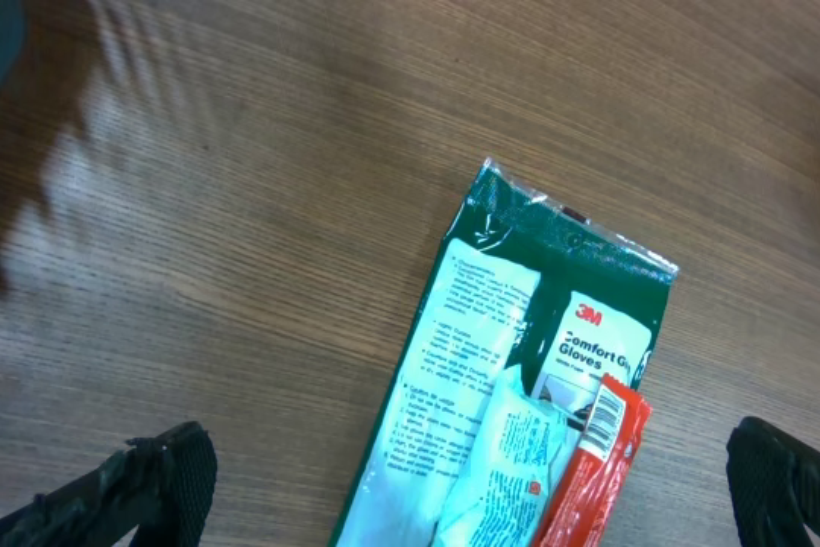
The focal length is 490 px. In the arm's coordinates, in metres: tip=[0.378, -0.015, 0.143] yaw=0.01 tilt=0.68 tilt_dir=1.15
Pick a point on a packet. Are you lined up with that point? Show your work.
Packet: pixel (573, 523)
Spot straight below the gripper: (368, 390)
Offset right in the image: about 0.084 m
Offset up in the image: about -0.055 m
Image right, in the arm's axes = (cos(yaw), sin(yaw)) = (cos(0.01), sin(0.01)) = (1.000, 0.010)
Image up, in the arm's axes = (-sin(yaw), cos(yaw)) = (-0.010, 1.000)
Move = offset right * image right + offset up * image up = 0.084 * (1.000, 0.010) + (-0.055) * (-0.010, 1.000) = (0.085, -0.054) m
Goal = tip + move = (0.378, -0.015) + (0.085, -0.054) = (0.463, -0.069) m
Length of the move = sqrt(0.085^2 + (-0.054)^2) = 0.101 m
Lined up (within 0.02 m)? 0.101 >= 0.02, so no
